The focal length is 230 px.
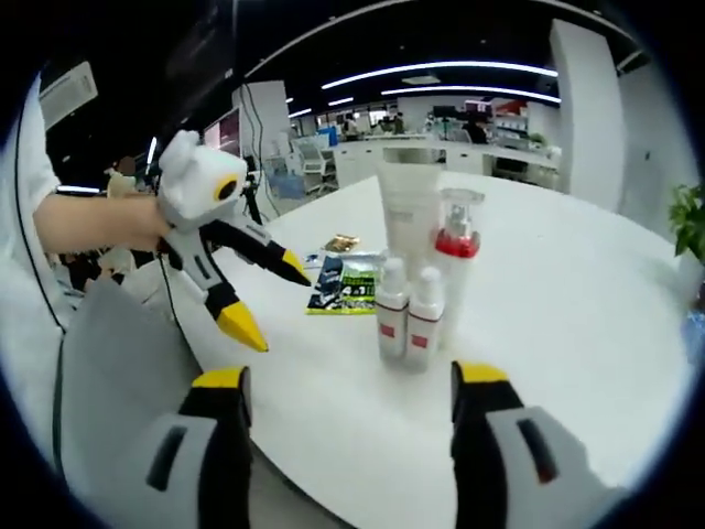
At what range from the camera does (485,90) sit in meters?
3.407

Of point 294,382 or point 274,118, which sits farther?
point 274,118

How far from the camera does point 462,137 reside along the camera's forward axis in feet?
9.356

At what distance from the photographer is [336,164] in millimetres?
2946

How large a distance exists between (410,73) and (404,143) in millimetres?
2875

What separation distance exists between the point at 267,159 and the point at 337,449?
4369mm

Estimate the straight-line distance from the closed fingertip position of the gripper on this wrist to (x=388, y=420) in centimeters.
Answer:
10.2

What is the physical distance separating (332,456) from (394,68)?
5.451 metres

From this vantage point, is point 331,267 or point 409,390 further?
point 331,267

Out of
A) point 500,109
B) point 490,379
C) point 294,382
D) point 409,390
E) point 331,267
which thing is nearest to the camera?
point 490,379

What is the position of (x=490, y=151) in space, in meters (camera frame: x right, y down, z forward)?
(1.485, -1.185, 1.908)

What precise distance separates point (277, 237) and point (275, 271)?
342mm

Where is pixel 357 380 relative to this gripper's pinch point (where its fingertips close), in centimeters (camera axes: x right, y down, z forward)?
(-0.4, 6.6, 8.9)

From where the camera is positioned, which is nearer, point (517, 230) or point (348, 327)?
point (348, 327)

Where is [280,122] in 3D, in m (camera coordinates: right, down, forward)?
(-1.408, -2.819, 3.867)

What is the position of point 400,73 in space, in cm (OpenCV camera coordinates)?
(110.9, -422.8, 375.5)

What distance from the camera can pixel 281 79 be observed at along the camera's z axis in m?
3.566

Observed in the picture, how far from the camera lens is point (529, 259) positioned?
0.335m

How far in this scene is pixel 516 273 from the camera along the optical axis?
31.2 cm

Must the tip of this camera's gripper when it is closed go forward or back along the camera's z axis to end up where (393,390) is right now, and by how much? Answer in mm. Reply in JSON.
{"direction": "forward", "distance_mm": 73}

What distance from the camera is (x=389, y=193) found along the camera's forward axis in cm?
19.5

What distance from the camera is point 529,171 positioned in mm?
2111

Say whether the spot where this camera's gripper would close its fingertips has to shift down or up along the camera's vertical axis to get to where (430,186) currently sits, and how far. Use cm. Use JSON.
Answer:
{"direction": "up", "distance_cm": 11.9}

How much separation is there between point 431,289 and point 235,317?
0.153 m

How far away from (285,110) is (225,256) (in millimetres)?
4697

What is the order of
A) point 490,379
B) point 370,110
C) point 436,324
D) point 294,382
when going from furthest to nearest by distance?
point 370,110, point 294,382, point 436,324, point 490,379

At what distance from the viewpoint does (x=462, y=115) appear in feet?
11.605
